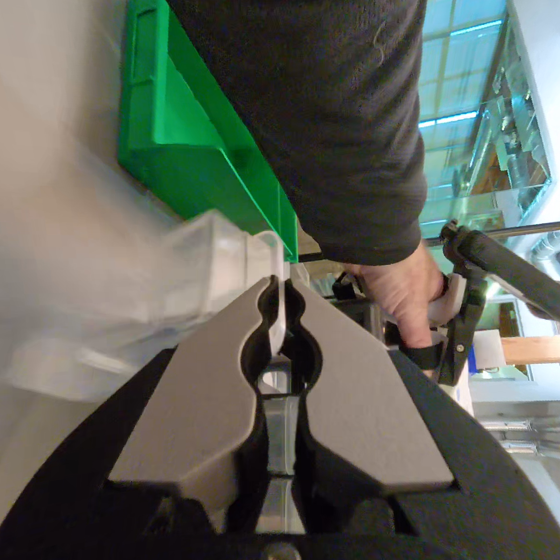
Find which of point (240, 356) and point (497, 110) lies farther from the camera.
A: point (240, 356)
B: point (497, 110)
B
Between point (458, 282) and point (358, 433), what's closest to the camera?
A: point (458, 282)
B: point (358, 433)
B
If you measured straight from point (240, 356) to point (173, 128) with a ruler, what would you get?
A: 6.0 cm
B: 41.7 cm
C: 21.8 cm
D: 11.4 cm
B
